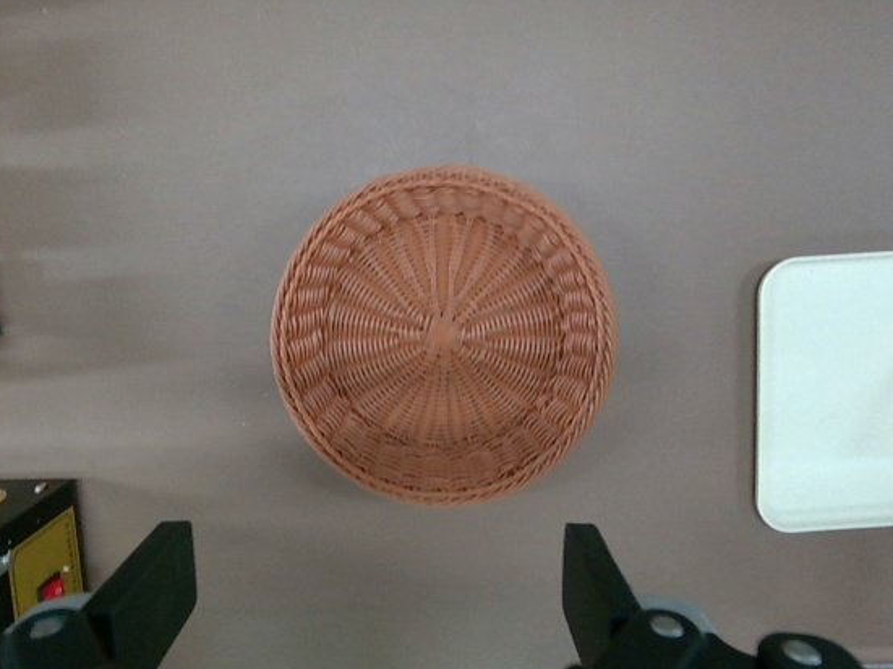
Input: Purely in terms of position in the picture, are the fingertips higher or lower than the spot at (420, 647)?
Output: higher
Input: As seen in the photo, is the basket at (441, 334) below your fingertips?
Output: no
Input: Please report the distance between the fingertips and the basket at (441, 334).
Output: 41.4 cm
